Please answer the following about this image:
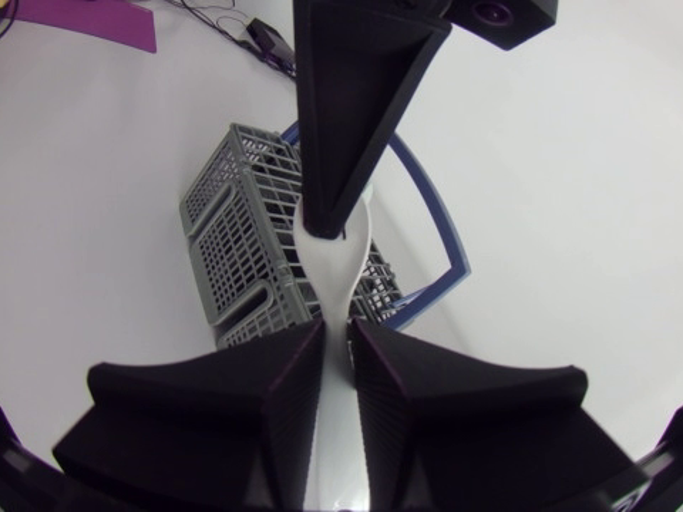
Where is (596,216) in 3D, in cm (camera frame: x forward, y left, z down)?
(53.6, -55.1, -7.6)

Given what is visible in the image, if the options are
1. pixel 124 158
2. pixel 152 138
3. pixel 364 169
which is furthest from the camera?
pixel 152 138

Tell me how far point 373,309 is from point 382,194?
1.994ft

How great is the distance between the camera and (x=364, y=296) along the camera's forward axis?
268mm

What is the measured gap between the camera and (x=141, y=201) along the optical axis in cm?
28.8

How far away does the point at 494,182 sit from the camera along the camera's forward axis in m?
0.669

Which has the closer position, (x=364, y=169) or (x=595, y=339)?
(x=364, y=169)

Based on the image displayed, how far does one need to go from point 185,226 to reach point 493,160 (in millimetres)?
653

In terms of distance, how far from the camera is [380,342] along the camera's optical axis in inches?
3.02

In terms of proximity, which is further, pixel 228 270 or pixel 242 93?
pixel 242 93

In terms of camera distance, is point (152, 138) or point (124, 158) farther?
point (152, 138)

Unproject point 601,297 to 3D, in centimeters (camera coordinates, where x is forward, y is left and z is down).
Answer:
(53.3, -56.2, 10.0)

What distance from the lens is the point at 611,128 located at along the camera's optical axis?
49.4 centimetres

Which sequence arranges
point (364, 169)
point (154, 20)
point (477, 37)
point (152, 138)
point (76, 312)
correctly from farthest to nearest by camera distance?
point (477, 37) > point (154, 20) > point (152, 138) > point (76, 312) > point (364, 169)

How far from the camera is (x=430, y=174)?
755mm

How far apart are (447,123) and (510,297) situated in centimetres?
44.6

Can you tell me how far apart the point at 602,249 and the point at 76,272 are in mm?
846

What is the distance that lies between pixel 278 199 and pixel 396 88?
0.181m

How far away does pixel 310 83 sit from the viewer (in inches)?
3.39

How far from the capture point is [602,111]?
50.0 cm

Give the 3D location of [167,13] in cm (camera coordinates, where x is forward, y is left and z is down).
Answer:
(55.3, 44.3, -60.2)

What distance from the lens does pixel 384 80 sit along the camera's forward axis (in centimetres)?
8.8

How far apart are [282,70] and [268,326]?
0.911m
